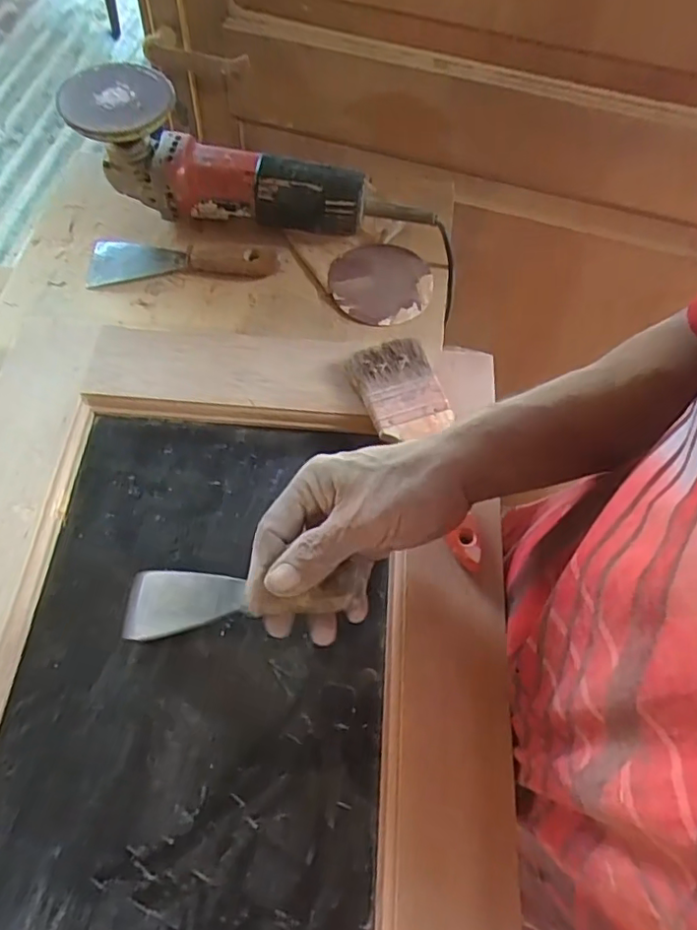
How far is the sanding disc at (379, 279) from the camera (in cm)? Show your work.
Opposite edges: (327, 285), (432, 285)
Actual span ≈ 10.0 cm
Apparent span = 432 - 327 = 105 px
Focal length ≈ 580 px
Depth = focal length · actual span / apparent span = 580 · 10.0 / 105 = 55.2 cm
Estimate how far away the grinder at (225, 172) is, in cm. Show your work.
Opposite edges: (61, 85), (356, 233)
Actual span ≈ 31.0 cm
Apparent span = √((356 - 61)² + (233 - 85)²) = 330 px
Depth = focal length · actual span / apparent span = 580 · 31.0 / 330 = 54.5 cm
